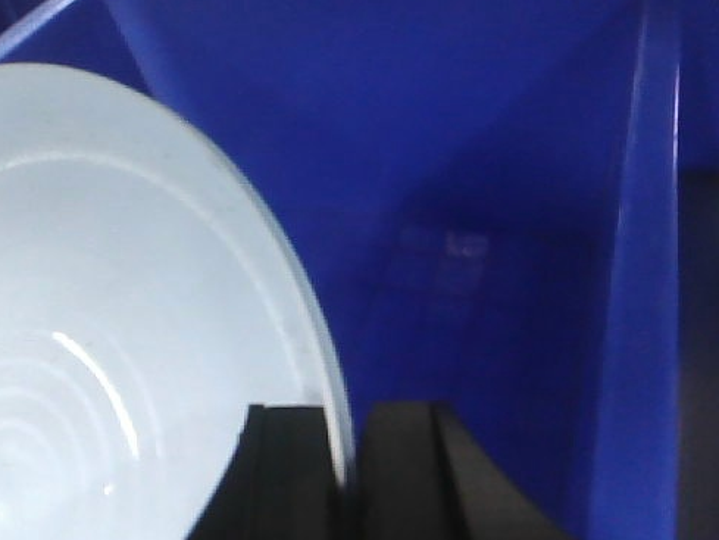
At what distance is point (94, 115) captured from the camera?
146 millimetres

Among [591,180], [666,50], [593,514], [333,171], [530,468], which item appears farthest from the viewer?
[333,171]

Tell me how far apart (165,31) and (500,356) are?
29.7 cm

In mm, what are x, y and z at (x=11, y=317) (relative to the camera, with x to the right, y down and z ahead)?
(-79, 11, 164)

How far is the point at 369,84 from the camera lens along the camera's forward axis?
0.448 m

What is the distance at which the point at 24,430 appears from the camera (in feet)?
0.534

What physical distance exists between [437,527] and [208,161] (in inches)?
3.07

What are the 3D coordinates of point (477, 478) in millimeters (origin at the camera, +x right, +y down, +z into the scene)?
(15, 27, 94)

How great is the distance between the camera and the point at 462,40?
409 millimetres

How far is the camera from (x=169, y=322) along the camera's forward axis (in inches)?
5.85

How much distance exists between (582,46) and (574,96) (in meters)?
0.030

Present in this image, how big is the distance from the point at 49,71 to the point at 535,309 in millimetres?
350

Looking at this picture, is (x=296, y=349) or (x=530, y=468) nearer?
(x=296, y=349)

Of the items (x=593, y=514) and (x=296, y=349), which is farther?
(x=593, y=514)

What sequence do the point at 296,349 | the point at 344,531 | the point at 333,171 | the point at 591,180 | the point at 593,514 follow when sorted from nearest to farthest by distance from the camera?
1. the point at 344,531
2. the point at 296,349
3. the point at 593,514
4. the point at 591,180
5. the point at 333,171

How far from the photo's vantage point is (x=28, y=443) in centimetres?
16.2

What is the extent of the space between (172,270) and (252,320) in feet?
0.066

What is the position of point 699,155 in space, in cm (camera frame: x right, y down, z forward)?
(21.0, -7.1, 45.7)

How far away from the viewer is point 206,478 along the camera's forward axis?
0.149m

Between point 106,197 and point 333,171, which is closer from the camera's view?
point 106,197

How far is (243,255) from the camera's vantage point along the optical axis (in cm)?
14.0

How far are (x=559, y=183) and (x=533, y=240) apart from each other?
50mm

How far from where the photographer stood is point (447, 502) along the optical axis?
9.5cm
